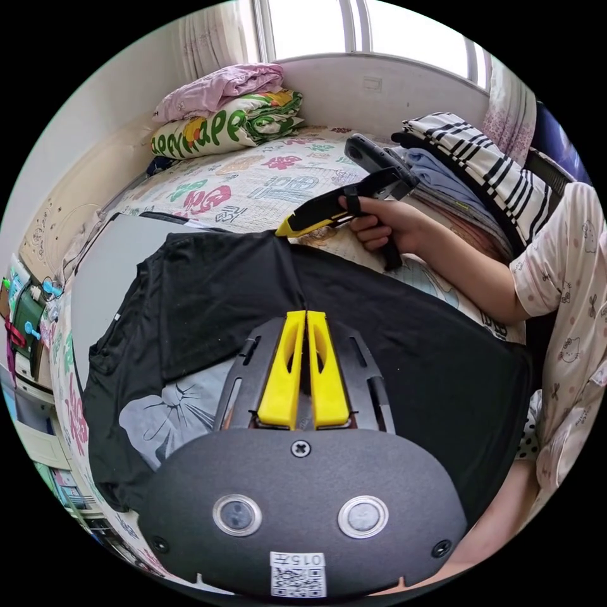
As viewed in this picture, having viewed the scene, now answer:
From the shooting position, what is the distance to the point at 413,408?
15.2cm

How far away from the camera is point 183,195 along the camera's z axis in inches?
18.12

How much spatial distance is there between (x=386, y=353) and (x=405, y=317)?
0.179ft

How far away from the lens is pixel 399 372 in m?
0.171

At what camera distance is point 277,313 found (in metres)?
0.205

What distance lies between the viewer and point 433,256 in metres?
0.222

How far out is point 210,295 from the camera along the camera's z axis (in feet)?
0.743

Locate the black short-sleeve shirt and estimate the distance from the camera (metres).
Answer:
[221, 297], 0.223 metres

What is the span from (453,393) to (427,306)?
0.379 ft

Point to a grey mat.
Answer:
(119, 253)

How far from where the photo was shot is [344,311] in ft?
0.679

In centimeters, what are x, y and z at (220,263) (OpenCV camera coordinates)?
(-12.9, -7.0, 24.9)

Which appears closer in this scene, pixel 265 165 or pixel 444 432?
pixel 444 432

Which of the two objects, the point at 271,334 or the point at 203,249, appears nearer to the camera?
the point at 271,334

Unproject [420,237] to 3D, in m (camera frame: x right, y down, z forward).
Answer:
(0.167, -0.104, 0.214)

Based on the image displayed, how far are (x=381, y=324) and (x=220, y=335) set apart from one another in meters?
0.192

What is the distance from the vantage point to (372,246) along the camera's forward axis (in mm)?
244

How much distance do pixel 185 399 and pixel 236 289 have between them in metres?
0.159

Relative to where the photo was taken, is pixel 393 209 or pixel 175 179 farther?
pixel 175 179
